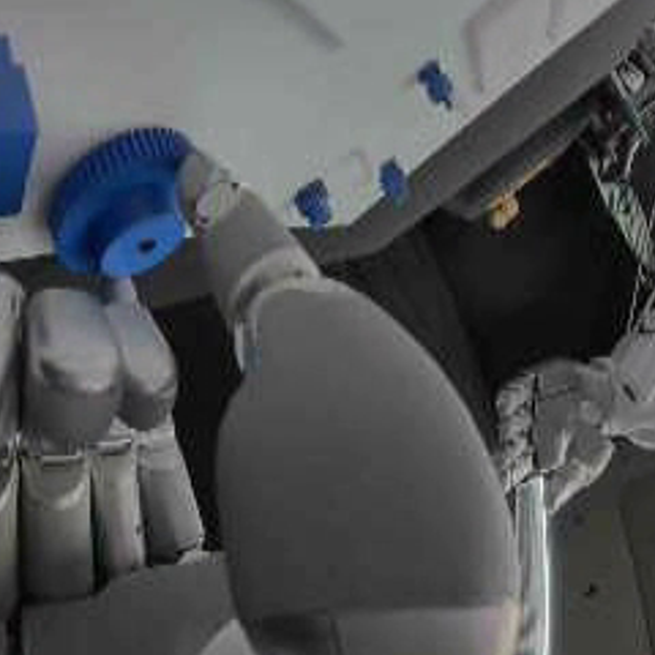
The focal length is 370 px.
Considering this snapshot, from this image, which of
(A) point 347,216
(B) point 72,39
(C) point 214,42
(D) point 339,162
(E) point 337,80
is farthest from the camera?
(A) point 347,216

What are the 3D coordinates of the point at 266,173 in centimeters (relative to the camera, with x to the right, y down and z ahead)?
(-2.9, -6.3, 18.2)

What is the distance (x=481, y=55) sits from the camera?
0.607 ft

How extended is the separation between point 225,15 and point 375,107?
0.118 meters

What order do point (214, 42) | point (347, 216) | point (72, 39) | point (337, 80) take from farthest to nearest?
1. point (347, 216)
2. point (337, 80)
3. point (214, 42)
4. point (72, 39)

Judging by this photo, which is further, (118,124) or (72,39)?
(118,124)

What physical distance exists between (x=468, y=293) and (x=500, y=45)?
2776mm

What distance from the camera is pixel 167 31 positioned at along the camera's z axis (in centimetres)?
7.8

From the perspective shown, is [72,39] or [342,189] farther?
[342,189]

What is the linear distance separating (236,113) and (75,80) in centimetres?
6.5

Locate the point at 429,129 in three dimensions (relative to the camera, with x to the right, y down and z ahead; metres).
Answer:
(0.083, -0.118, 0.270)

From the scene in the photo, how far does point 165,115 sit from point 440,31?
0.428 ft

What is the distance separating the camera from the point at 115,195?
10.1cm

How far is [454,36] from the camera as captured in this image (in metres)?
0.165

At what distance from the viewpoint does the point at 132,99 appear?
3.47 inches

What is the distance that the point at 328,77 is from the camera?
14.2 cm

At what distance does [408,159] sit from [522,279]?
271.0cm

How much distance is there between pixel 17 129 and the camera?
43 millimetres

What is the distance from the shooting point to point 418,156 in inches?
12.63

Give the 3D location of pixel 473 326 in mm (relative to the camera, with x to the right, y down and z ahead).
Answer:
(1118, -14, 2791)

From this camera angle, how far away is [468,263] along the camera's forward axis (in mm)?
2772

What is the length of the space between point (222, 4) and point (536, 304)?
2.989 metres

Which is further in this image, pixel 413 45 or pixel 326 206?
pixel 326 206
